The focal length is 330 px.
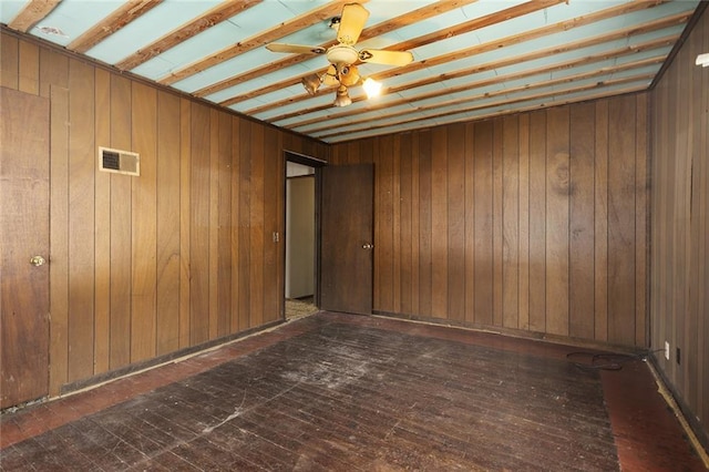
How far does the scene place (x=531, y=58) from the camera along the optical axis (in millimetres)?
2635

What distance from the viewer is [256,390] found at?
2625 millimetres

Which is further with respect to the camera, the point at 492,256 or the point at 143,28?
the point at 492,256

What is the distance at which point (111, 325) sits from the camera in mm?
2830

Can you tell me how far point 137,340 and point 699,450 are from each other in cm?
411

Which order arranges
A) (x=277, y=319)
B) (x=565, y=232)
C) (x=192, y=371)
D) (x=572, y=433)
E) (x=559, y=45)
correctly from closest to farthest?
(x=572, y=433) → (x=559, y=45) → (x=192, y=371) → (x=565, y=232) → (x=277, y=319)

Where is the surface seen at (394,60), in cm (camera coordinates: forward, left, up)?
(216, -26, 115)

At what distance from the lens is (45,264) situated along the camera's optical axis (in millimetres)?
2465

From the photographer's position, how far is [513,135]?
13.1ft

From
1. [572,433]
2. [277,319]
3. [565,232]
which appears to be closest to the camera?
[572,433]

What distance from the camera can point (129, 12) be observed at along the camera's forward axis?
2.11 m

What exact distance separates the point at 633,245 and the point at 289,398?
145 inches

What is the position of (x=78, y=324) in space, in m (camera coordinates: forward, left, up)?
(2.63, 2.20, -0.70)

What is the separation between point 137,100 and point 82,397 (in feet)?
8.26

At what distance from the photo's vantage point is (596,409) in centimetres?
235

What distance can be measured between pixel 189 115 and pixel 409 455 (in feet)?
11.8

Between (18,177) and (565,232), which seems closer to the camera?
(18,177)

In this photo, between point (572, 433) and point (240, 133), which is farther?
point (240, 133)

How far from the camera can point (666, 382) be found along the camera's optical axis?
264cm

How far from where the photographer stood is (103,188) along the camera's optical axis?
9.18ft

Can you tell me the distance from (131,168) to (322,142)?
9.55 feet

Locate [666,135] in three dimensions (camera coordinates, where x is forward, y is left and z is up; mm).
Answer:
(2781, -2621, 843)

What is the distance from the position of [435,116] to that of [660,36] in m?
2.10
